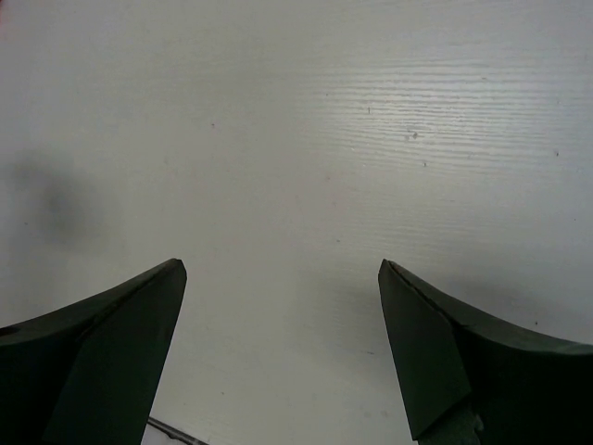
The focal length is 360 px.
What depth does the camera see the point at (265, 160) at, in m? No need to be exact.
Approximately 0.33 m.

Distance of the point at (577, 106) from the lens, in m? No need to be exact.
It's 0.22 m away.

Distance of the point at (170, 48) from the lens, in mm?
It's about 360 mm away.

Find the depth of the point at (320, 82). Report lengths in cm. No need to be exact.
I'd estimate 30 cm.

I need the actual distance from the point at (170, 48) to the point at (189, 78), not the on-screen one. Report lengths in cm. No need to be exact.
Approximately 4 cm.

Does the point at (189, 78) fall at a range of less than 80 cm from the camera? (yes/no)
yes

